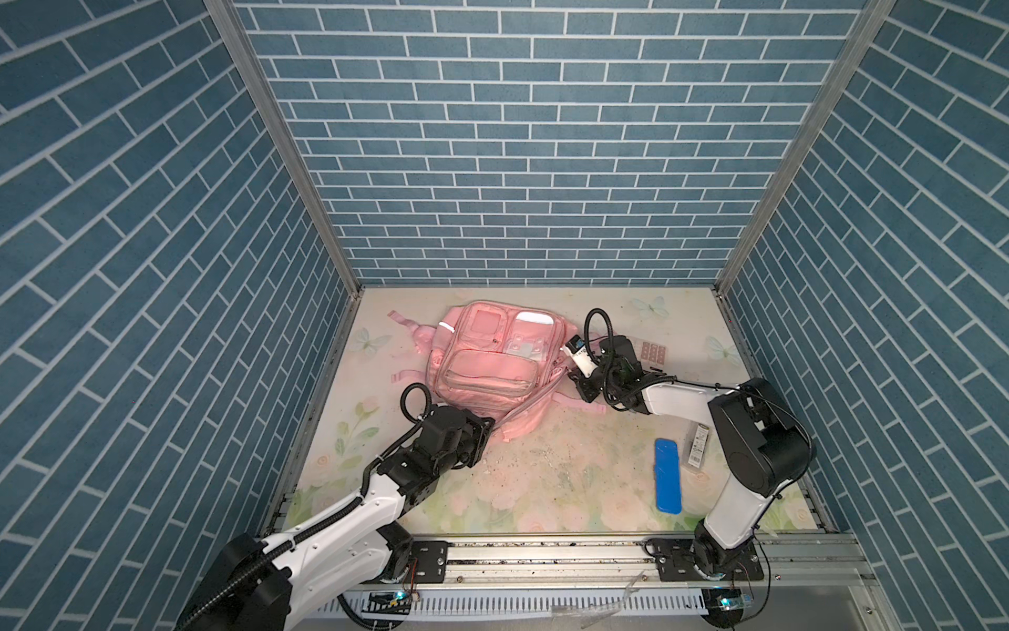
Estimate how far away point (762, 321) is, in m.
1.08
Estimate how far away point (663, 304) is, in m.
1.21
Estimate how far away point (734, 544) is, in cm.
62.6
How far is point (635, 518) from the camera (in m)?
0.81
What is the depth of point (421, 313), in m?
1.15
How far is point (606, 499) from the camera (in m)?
0.84
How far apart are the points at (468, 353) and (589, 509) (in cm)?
46.4
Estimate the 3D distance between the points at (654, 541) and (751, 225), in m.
0.87
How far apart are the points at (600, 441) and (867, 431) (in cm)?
52.0
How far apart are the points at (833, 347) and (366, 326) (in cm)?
116.6
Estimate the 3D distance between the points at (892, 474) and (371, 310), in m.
1.27
